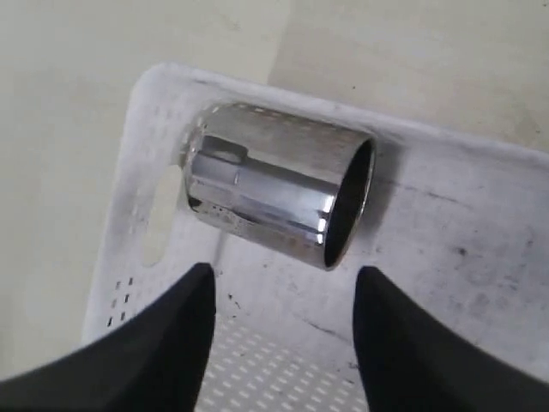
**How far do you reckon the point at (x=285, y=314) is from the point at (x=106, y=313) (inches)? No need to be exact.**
4 in

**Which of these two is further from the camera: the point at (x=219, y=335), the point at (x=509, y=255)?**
The point at (x=219, y=335)

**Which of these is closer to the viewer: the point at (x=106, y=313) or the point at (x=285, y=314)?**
The point at (x=106, y=313)

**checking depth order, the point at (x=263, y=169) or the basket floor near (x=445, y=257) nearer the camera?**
The point at (x=263, y=169)

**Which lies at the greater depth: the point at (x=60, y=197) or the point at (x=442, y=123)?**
The point at (x=60, y=197)

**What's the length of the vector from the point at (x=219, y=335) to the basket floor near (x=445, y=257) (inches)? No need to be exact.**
5 in

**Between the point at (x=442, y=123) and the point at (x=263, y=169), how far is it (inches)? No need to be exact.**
4 in

